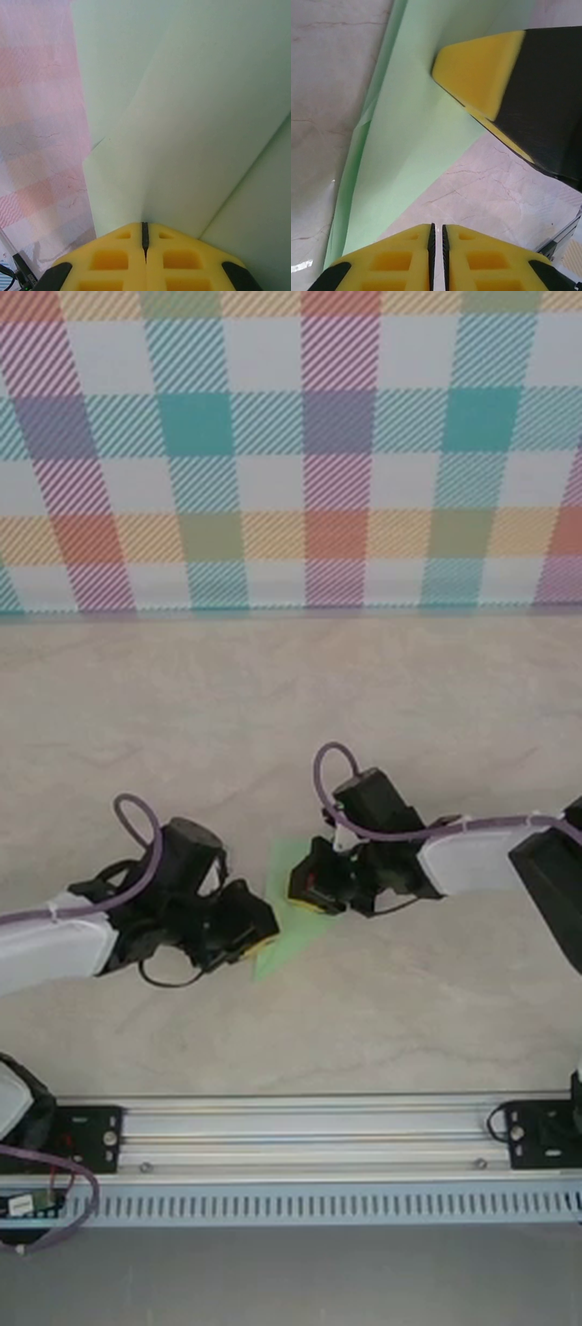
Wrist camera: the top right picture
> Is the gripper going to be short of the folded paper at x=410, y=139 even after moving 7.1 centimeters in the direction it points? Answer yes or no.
No.
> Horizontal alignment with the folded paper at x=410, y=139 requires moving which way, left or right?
From what I can see, left.
